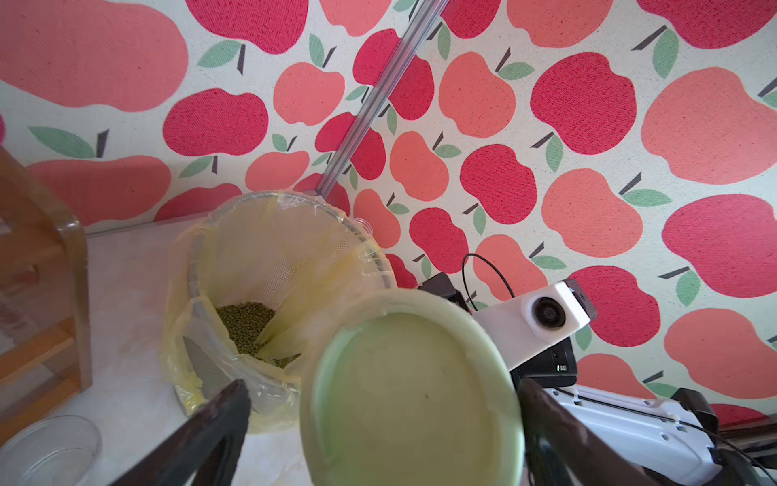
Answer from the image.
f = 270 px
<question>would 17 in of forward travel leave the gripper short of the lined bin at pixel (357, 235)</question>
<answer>no</answer>
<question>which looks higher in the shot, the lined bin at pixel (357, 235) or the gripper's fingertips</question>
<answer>the lined bin at pixel (357, 235)</answer>
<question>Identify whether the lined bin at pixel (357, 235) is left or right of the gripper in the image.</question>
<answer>left</answer>
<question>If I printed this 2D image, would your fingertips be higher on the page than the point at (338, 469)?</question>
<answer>yes</answer>
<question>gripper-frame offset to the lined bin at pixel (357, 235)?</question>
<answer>left by 1.5 in; down by 3.4 in; forward by 11.4 in</answer>
